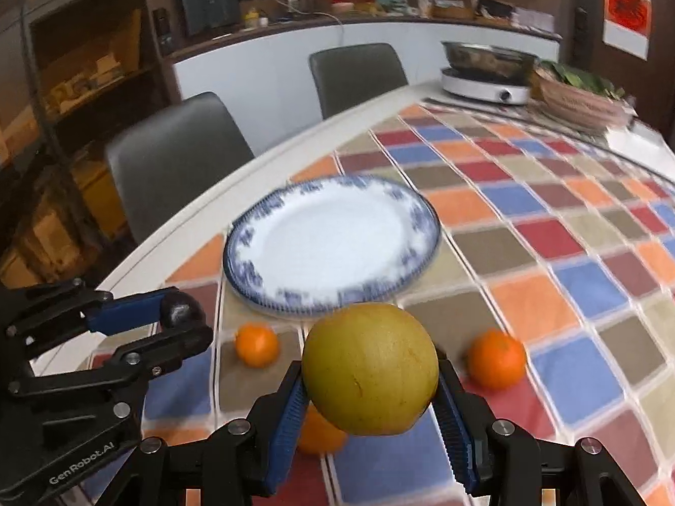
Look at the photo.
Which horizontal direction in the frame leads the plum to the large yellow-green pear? Right
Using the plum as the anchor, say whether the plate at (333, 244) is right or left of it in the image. Right
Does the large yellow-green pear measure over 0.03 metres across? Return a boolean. True
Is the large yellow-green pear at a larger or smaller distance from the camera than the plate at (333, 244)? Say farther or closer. Closer
